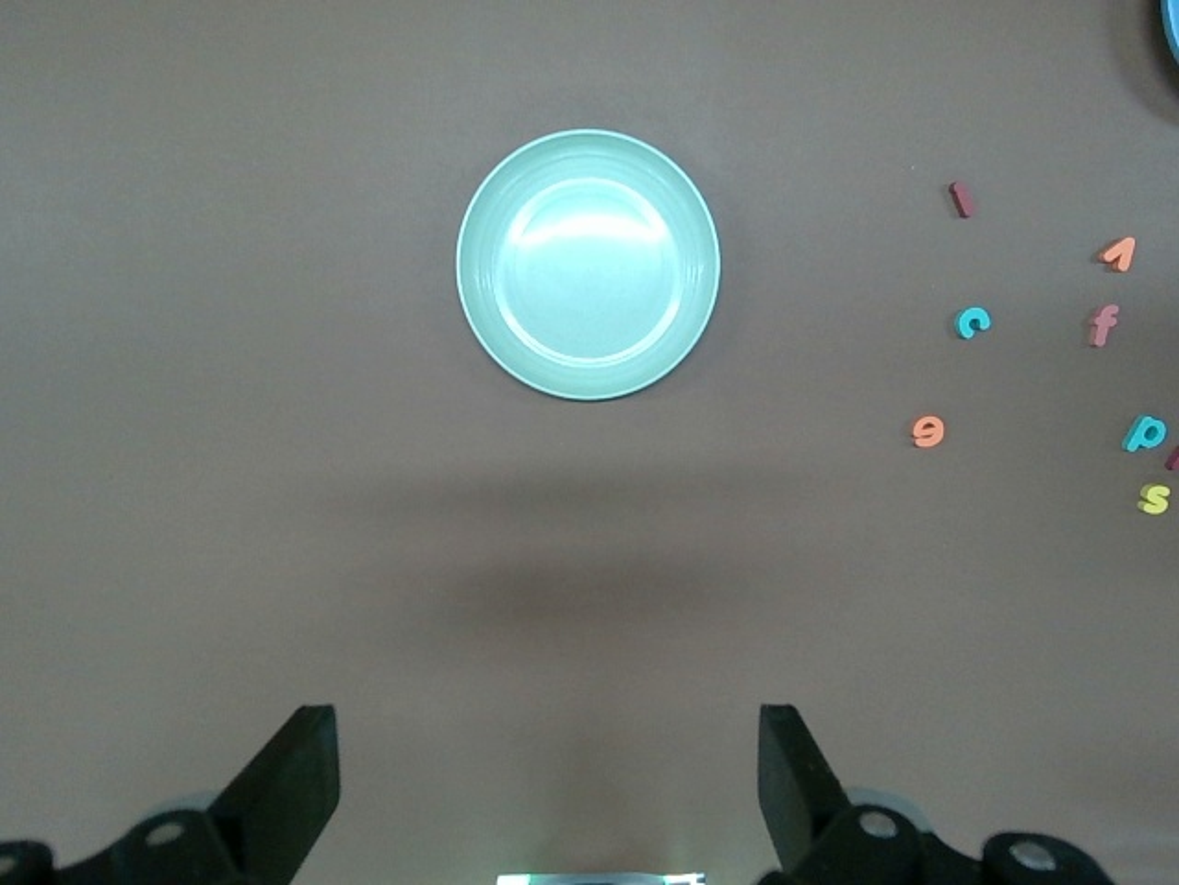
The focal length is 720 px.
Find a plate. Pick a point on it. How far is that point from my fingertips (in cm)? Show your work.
Where the fingertips would meet: pixel (550, 720), depth ~ 16.4 cm
Plate: pixel (586, 262), depth ~ 54.9 cm
Forward = object depth - fingertip depth = 54.9 - 16.4 = 38.5 cm
Right of the fingertips ~ 0.4 cm
Down from the fingertips ~ -20.6 cm
Total distance = sqrt(forward**2 + right**2 + down**2) = sqrt(38.5**2 + 0.4**2 + (-20.6)**2) = 43.7 cm
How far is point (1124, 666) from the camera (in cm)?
62.4
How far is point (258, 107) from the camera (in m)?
0.530
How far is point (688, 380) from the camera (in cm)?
57.3
